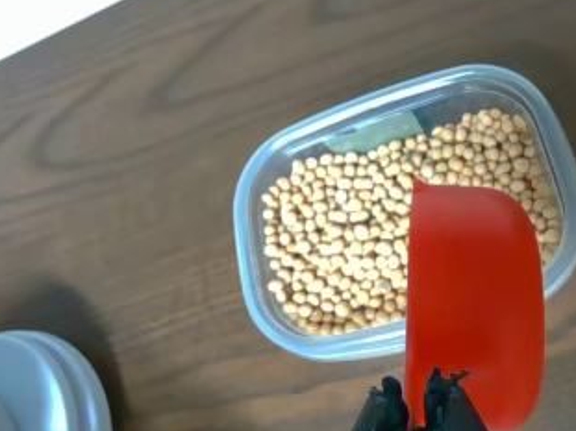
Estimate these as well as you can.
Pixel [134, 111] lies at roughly 46.0 cm from the camera.
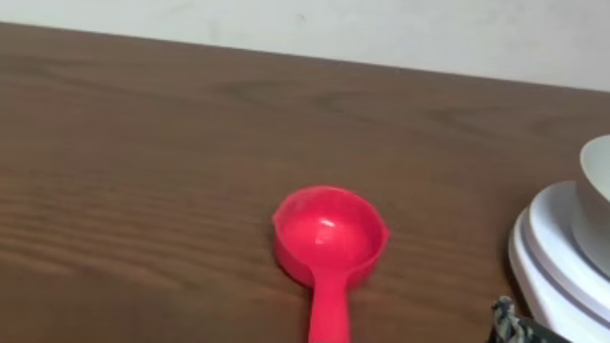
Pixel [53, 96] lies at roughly 46.8 cm from the camera.
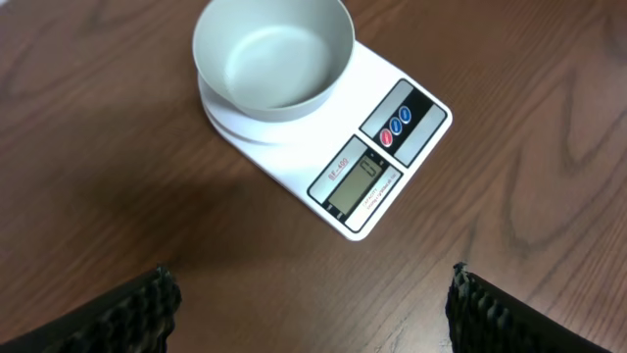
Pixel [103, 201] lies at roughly 28.6 cm from the camera.
